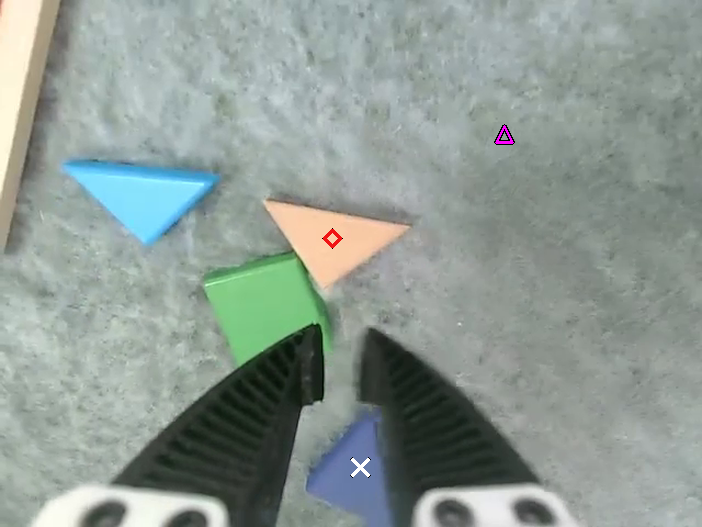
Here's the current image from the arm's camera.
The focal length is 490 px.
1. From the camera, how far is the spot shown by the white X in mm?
197 mm
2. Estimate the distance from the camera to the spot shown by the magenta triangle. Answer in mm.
153 mm
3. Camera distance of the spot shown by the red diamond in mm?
160 mm
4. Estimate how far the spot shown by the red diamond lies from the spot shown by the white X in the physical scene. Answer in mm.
96 mm
